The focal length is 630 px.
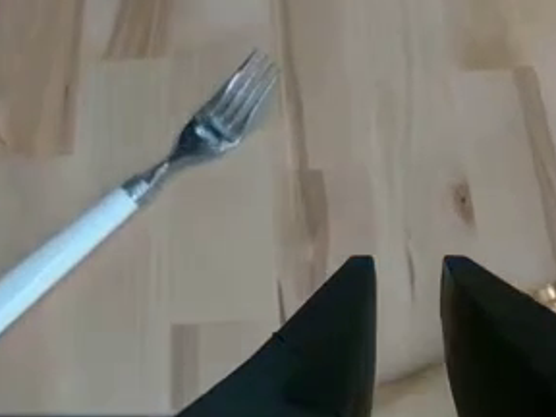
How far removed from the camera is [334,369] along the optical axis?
6.7cm

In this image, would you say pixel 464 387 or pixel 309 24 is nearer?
pixel 464 387

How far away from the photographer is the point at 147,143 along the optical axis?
291mm

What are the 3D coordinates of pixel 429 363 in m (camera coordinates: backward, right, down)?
(-0.249, 0.061, 0.062)

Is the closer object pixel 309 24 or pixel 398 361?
pixel 398 361

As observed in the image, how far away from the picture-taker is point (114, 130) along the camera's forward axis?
0.965 ft

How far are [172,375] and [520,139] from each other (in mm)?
183

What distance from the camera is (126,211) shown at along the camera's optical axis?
0.902 ft

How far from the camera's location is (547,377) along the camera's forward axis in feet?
0.21

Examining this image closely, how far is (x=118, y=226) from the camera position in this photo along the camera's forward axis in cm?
27.5

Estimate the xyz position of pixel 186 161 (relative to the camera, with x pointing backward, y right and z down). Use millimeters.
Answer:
(-287, -40, -21)

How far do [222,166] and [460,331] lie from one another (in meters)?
0.20

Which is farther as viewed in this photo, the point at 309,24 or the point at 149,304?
the point at 309,24

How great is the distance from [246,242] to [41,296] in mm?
84

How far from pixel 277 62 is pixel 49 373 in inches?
6.52

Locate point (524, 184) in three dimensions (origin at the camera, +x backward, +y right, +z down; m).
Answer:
(-0.274, 0.112, -0.011)

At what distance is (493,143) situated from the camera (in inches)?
11.08

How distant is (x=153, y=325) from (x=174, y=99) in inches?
4.09

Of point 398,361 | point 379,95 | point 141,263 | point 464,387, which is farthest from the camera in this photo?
point 379,95

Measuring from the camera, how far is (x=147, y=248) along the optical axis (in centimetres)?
27.3

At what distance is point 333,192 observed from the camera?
278mm

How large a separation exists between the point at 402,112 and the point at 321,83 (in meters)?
0.04

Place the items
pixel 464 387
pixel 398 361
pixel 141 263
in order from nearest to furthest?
pixel 464 387
pixel 398 361
pixel 141 263
